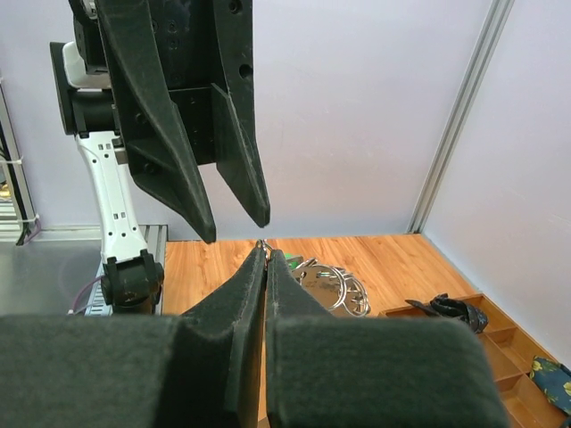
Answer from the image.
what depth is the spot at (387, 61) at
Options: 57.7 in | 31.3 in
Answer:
31.3 in
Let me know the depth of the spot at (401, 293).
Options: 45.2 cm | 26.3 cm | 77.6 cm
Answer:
77.6 cm
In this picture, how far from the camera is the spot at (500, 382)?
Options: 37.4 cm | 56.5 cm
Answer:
56.5 cm
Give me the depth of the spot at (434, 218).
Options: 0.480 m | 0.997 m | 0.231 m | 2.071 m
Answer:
0.997 m
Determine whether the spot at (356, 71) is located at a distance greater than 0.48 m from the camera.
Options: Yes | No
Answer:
Yes
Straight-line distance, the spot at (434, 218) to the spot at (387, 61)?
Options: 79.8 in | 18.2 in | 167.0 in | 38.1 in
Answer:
18.2 in
